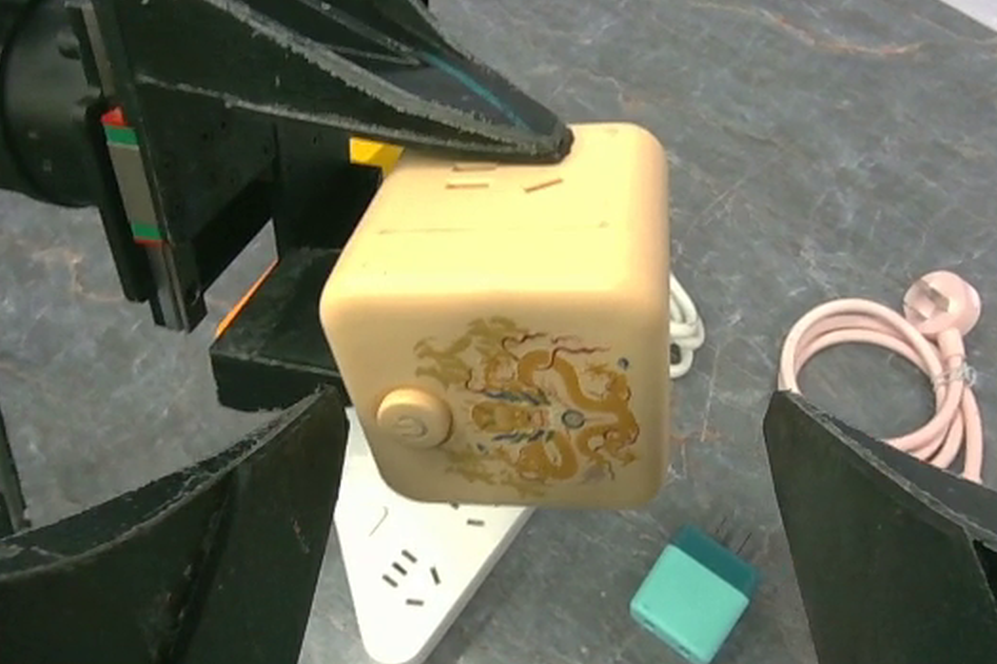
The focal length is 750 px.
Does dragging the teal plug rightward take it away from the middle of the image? Yes.
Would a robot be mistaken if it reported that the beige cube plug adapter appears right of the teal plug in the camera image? Yes.
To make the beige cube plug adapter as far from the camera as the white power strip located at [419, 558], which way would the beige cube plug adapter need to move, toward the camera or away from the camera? Away from the camera.
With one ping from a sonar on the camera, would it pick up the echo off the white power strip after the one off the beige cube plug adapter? Yes.
